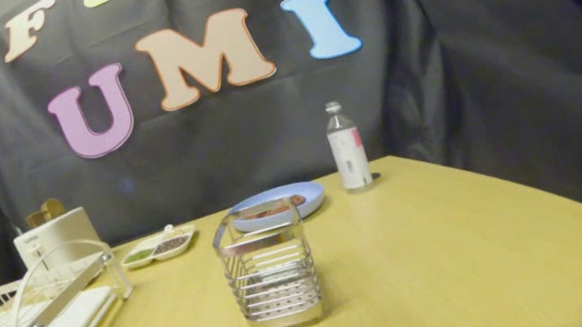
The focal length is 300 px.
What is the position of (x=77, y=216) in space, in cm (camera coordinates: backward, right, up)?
(-53.5, -47.3, -11.1)

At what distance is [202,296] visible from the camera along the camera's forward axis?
0.316 metres

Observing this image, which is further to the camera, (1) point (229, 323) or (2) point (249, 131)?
(2) point (249, 131)

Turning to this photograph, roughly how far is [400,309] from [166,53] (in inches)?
37.08

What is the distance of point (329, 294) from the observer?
0.861 feet

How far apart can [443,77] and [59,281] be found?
1.161m

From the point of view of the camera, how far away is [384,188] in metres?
0.541

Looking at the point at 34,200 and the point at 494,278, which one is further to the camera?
the point at 34,200

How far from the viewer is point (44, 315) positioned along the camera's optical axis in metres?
0.174

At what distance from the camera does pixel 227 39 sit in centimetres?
84.3

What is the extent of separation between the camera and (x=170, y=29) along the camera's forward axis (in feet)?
2.693

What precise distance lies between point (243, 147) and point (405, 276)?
679mm

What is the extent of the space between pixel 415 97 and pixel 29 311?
45.66 inches

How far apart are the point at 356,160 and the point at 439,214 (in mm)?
210

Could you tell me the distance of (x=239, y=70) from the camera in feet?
2.796

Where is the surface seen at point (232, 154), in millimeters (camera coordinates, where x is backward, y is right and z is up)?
(-862, -167, 33)

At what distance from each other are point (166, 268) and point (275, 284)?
0.302 meters

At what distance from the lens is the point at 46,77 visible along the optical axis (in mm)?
763

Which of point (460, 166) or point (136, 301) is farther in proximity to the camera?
point (460, 166)

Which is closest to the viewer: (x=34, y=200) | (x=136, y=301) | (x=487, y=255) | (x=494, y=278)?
(x=494, y=278)

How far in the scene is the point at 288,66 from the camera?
86.0cm

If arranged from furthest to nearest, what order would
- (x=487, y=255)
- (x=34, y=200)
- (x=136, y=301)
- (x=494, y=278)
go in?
1. (x=34, y=200)
2. (x=136, y=301)
3. (x=487, y=255)
4. (x=494, y=278)

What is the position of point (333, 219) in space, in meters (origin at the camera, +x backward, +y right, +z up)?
(-0.459, 0.068, -0.098)
